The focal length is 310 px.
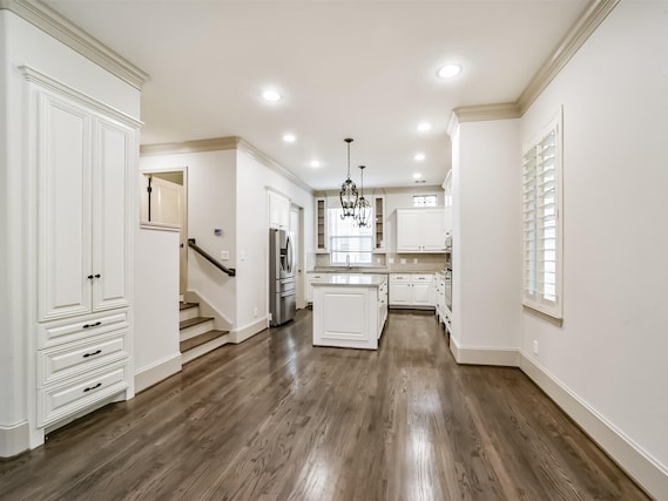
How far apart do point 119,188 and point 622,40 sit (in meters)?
3.60

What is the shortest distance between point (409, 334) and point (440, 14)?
4071 mm

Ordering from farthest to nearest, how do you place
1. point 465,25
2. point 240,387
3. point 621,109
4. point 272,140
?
point 272,140
point 240,387
point 465,25
point 621,109

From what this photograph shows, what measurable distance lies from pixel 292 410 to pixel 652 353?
7.47ft

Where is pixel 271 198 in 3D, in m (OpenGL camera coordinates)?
(-1.07, 0.90, -5.47)

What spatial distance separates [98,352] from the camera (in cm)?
241

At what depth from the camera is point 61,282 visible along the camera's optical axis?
220 centimetres

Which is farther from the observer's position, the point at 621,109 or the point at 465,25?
the point at 465,25

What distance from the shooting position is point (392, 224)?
7.67 meters

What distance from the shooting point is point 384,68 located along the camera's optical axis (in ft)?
8.84

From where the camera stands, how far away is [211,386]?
2.97 meters

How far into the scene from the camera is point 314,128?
403cm

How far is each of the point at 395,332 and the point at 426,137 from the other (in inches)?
118

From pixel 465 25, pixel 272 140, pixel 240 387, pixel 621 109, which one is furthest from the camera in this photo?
pixel 272 140

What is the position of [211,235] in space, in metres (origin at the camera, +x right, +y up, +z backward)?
(-1.73, 0.22, -4.50)

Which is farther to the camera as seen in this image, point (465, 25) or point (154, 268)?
point (154, 268)

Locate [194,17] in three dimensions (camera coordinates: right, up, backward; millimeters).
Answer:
(-952, 1600, -2168)

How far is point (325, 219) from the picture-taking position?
7.99 meters

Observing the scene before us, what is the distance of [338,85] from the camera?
2974mm

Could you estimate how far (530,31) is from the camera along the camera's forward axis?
2.23m

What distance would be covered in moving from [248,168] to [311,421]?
366 cm

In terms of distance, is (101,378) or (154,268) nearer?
(101,378)

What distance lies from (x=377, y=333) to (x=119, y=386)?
9.25ft
